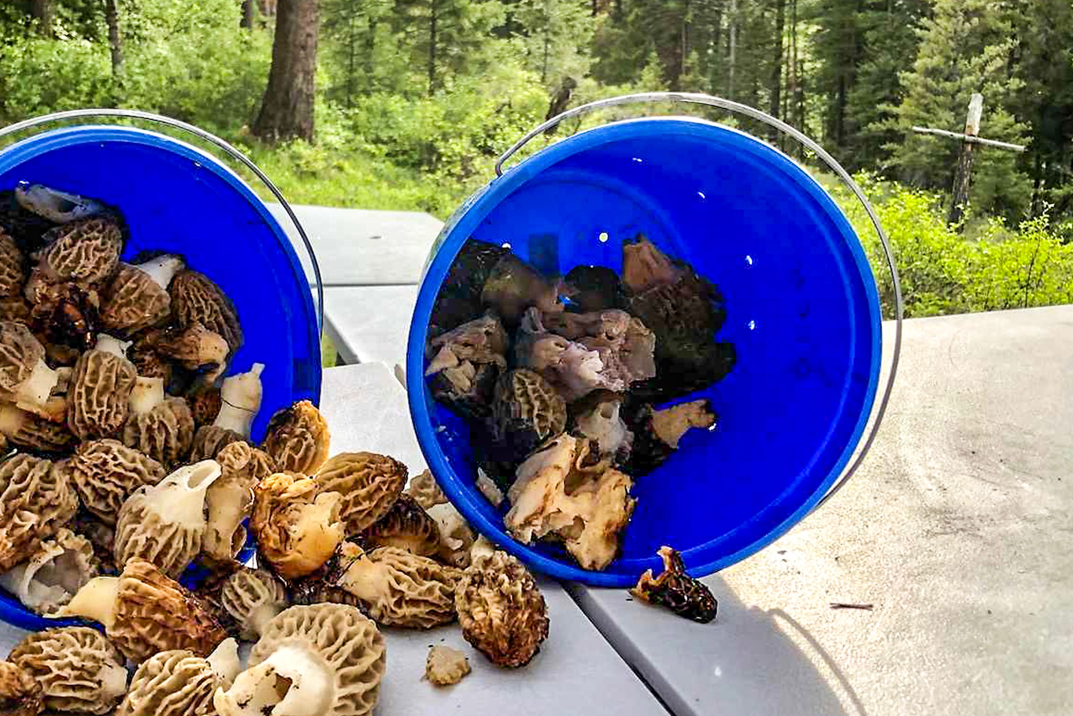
Q: Does the blue plastic bucket at [69, 163] or the bucket metal wire handle at [27, 125] sit farther from the camera?
A: the blue plastic bucket
Q: how wide would u say the bucket rim at [506, 189] is
(in cm)
A: approx. 29.8 cm
Q: I'm wondering how far the bucket metal wire handle at [27, 125] is from the blue plastic bucket at [69, 163]. (in cm)
A: approx. 16.2 cm
Q: Find the distance between the bucket rim at [506, 189] and the camera. (in cm)
A: approx. 96.0 cm
